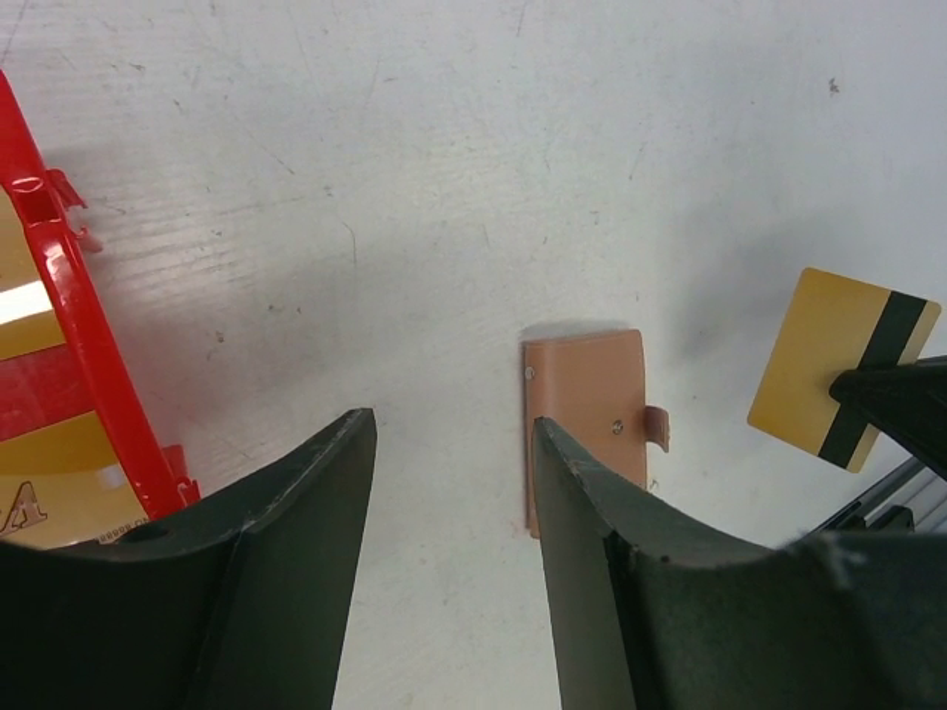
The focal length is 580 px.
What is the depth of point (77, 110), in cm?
20.8
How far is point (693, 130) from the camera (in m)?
0.35
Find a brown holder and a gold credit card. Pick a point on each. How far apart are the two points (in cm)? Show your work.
Brown holder: pixel (586, 377), depth ≈ 30.5 cm
Gold credit card: pixel (847, 324), depth ≈ 25.1 cm
Difference in the image plane ≈ 10.6 cm
Depth difference = 30.5 − 25.1 = 5.4 cm
Distance = √(difference in the image plane² + depth difference²) = √(10.6² + 5.4²) = 11.9 cm
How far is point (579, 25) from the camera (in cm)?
30.7
